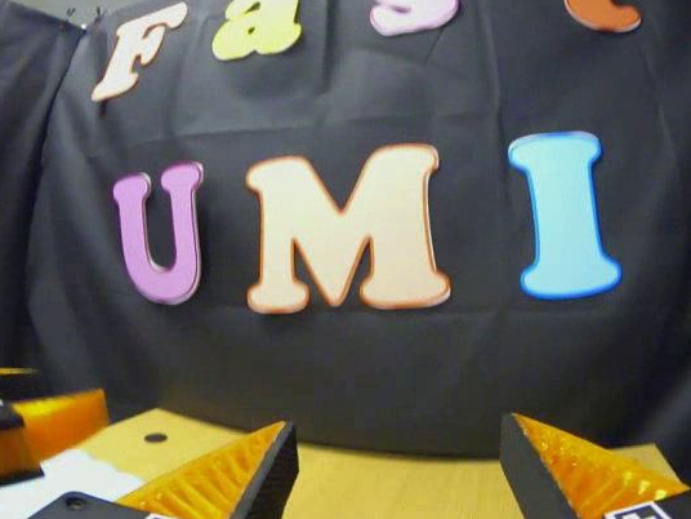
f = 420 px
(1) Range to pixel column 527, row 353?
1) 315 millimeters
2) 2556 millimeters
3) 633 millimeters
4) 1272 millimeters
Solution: 3) 633 millimeters
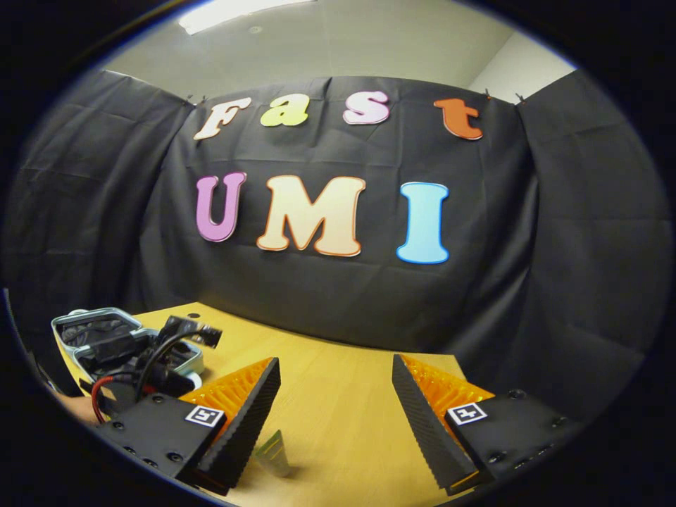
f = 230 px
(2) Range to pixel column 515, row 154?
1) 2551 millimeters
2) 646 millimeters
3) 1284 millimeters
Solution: 2) 646 millimeters
